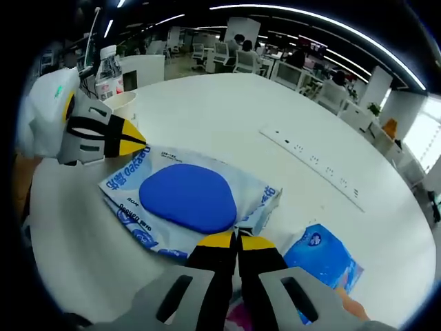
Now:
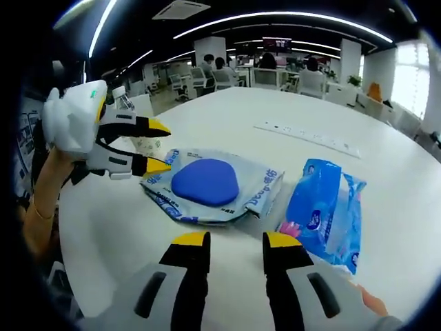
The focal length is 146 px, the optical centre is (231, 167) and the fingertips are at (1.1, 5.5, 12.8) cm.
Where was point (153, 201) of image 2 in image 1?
[114, 215]
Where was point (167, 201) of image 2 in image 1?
[135, 220]
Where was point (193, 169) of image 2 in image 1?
[170, 176]
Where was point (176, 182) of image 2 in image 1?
[145, 192]
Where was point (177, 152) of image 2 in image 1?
[148, 148]
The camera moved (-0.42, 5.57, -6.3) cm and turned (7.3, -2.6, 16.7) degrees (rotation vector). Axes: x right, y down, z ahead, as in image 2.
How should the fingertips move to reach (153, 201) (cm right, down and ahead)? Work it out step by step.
Match in image 1: (114, 215)
Lens distortion: too large to triangulate
Depth ≈ 20.7 cm
Right of the camera ≈ -12.8 cm
Down from the camera ≈ 5.4 cm
Offset = (right, down, depth) - fingertips = (-12.8, 5.4, 20.7) - (1.1, 5.5, 12.8) = (-13.9, -0.1, 7.9) cm
Would closing now pinch that exact spot? no
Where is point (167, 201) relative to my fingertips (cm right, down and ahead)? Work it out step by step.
Match in image 1: (135, 220)
Lens distortion: too large to triangulate
Depth ≈ 19.0 cm
Right of the camera ≈ -9.2 cm
Down from the camera ≈ 4.9 cm
Offset = (right, down, depth) - fingertips = (-9.2, 4.9, 19.0) - (1.1, 5.5, 12.8) = (-10.3, -0.6, 6.2) cm
Would closing now pinch that exact spot? no
